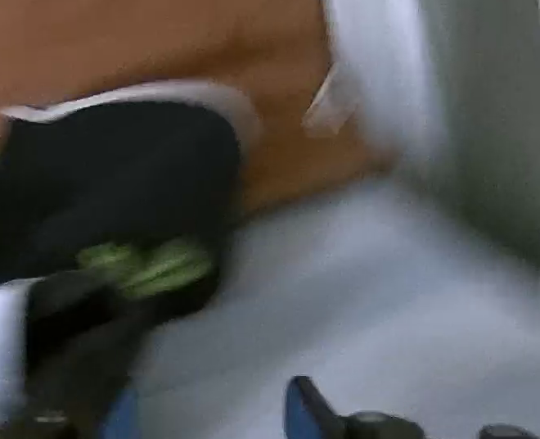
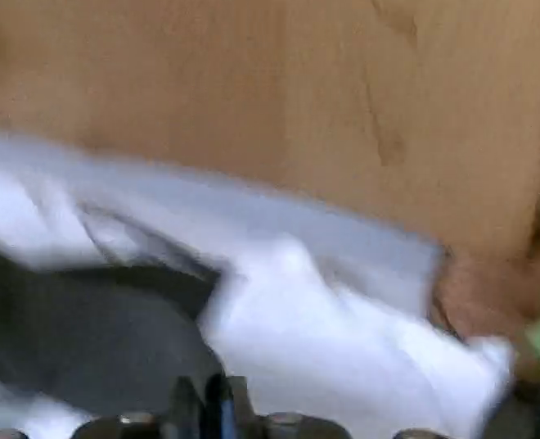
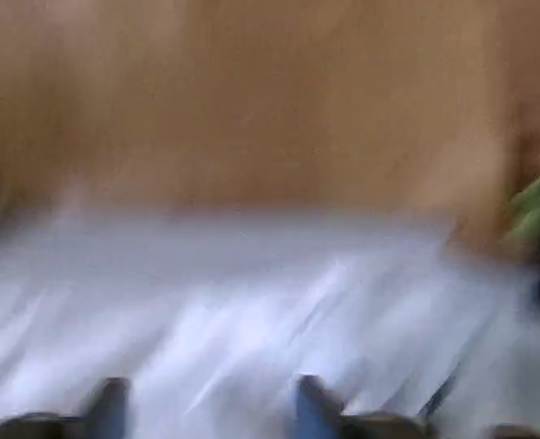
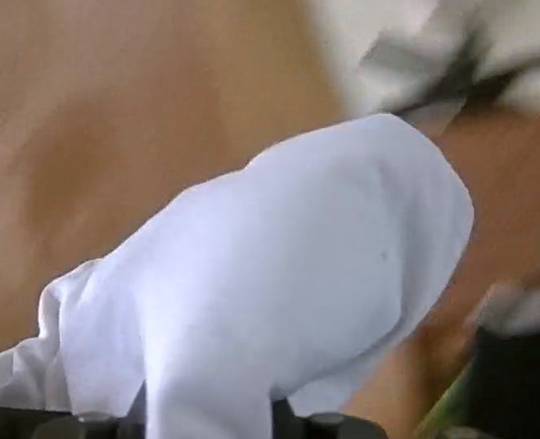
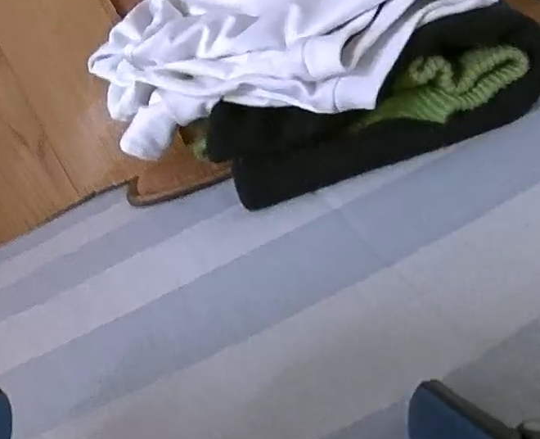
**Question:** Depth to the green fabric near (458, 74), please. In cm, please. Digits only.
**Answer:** 27.4

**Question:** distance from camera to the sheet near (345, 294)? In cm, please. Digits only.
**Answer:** 20.7

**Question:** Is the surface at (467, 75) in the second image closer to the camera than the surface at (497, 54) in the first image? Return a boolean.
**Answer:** True

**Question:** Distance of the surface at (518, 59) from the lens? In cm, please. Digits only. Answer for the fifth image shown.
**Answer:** 26.7

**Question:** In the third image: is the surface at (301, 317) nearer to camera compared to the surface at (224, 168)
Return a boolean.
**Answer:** True

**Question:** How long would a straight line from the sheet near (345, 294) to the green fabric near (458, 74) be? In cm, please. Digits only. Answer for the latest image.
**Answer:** 13.2

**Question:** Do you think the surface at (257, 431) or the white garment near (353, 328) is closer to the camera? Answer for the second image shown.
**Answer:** surface at (257, 431)

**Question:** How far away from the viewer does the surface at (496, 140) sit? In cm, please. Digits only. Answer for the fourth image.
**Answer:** 45.5

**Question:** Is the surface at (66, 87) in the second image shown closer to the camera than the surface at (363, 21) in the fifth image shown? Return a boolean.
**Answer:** False

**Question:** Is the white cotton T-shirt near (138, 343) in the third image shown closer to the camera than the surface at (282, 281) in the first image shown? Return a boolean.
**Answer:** False

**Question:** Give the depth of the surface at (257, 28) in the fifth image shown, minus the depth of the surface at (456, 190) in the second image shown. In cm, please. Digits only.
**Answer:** -8.7

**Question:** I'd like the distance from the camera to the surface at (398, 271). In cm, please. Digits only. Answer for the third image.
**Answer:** 46.1

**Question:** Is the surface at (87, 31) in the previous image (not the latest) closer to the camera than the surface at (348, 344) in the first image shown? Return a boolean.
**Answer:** False

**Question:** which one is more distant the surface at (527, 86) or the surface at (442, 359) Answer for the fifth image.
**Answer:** surface at (527, 86)

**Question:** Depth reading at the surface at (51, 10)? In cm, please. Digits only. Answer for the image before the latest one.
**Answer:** 51.0

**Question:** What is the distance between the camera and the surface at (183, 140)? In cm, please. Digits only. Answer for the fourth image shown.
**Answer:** 50.8

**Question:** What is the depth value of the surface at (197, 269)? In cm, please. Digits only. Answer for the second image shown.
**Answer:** 34.8

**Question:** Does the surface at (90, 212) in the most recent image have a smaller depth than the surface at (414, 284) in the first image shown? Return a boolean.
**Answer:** False

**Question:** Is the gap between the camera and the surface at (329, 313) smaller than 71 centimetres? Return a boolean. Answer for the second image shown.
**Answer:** True

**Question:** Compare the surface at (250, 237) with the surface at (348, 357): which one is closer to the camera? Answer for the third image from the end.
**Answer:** surface at (348, 357)

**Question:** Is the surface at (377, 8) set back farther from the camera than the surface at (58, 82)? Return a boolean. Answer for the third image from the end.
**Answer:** False

